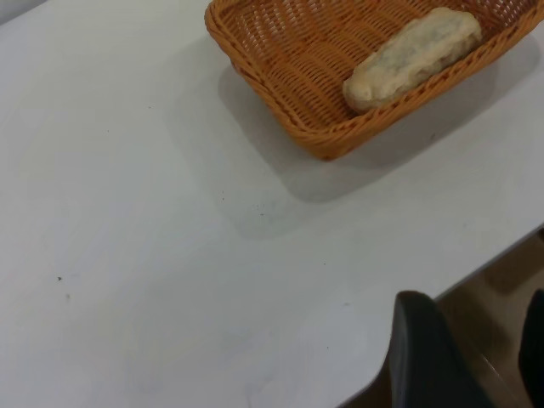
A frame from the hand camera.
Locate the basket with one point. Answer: (263, 84)
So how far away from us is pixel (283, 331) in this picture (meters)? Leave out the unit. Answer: 0.429
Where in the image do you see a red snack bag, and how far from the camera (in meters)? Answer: Red snack bag not found
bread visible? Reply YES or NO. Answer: YES
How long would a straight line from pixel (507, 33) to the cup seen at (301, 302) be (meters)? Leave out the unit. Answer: No cup visible
